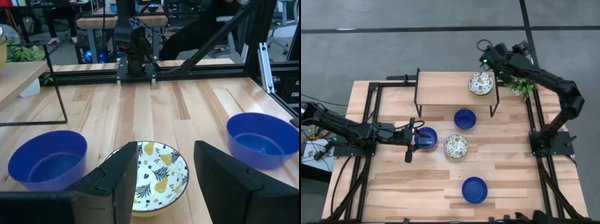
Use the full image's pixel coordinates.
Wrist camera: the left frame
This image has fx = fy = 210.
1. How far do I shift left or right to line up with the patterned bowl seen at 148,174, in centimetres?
left by 1.3cm
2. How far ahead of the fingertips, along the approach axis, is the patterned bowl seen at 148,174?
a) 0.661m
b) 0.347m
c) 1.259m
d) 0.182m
d
